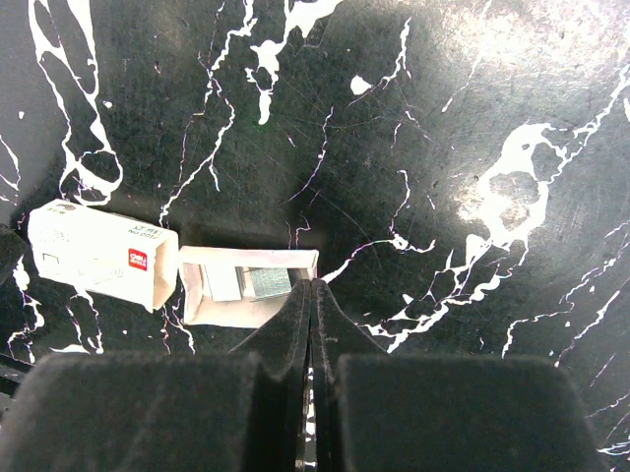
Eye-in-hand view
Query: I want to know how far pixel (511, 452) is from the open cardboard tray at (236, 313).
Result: My estimate is 14.1 centimeters.
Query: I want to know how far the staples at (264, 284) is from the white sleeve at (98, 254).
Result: My estimate is 6.5 centimeters.
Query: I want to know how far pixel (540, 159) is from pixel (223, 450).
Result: My estimate is 13.1 centimeters.
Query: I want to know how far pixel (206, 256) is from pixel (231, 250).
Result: My estimate is 1.0 centimeters.
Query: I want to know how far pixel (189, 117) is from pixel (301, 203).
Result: My estimate is 5.1 centimeters.
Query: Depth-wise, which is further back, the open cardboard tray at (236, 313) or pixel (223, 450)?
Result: The more distant is the open cardboard tray at (236, 313).
